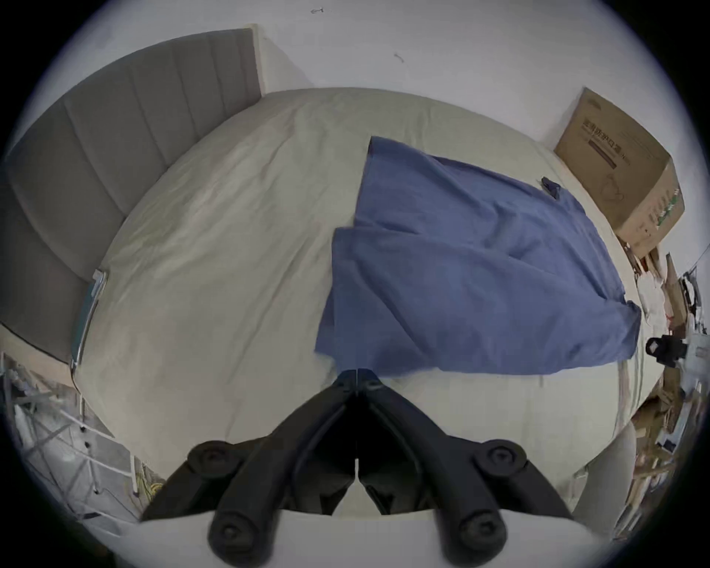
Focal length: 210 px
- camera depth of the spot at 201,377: 14.5 centimetres
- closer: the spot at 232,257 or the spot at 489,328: the spot at 489,328
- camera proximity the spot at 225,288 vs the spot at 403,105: the spot at 225,288
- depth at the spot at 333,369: 16.0 centimetres
